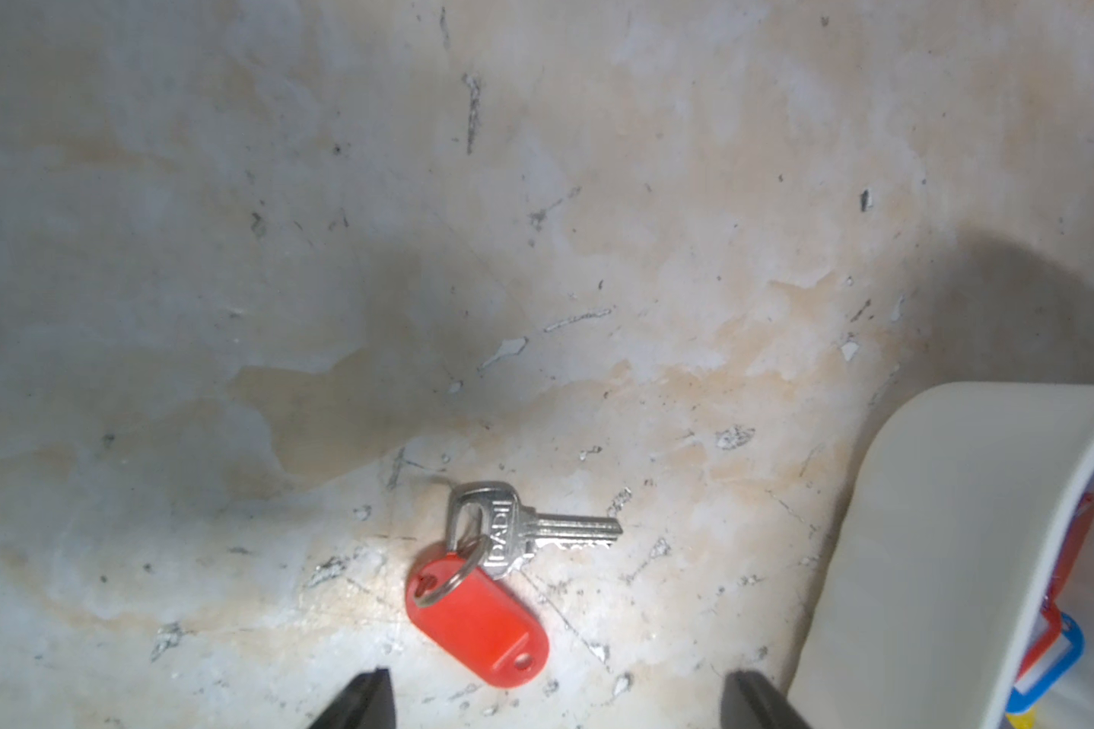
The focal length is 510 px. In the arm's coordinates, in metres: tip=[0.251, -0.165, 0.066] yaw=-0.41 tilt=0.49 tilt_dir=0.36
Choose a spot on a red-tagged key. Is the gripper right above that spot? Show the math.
Red-tagged key: pixel (478, 621)
Where the gripper would land: (508, 569)
Gap right in the image ≈ -0.009 m
Gap up in the image ≈ -0.012 m
Image right, in the arm's axes = (cos(yaw), sin(yaw)) = (cos(-0.41), sin(-0.41)) = (0.917, -0.399)
Image up, in the arm's axes = (-sin(yaw), cos(yaw)) = (0.399, 0.917)
Move = gap right · image right + gap up · image up = -0.009 · (0.917, -0.399) + (-0.012) · (0.399, 0.917) = (-0.013, -0.007) m
Target = tip + move = (0.251, -0.165) + (-0.013, -0.007) = (0.238, -0.172) m
Length of the move = √((-0.013)² + (-0.007)²) = 0.015 m
Lined up (within 0.02 m)? 0.015 < 0.02, so yes
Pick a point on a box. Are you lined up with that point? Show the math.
Box: pixel (928, 581)
Where the gripper would land: (508, 569)
Gap right in the image ≈ 0.113 m
Gap up in the image ≈ -0.004 m
Image right, in the arm's axes = (cos(yaw), sin(yaw)) = (cos(-0.41), sin(-0.41)) = (0.917, -0.399)
Image up, in the arm's axes = (-sin(yaw), cos(yaw)) = (0.399, 0.917)
Move = gap right · image right + gap up · image up = 0.113 · (0.917, -0.399) + (-0.004) · (0.399, 0.917) = (0.102, -0.049) m
Target = tip + move = (0.251, -0.165) + (0.102, -0.049) = (0.353, -0.214) m
Length of the move = √(0.102² + (-0.049)²) = 0.113 m
Lined up (within 0.02 m)? 0.113 ≥ 0.02, so no
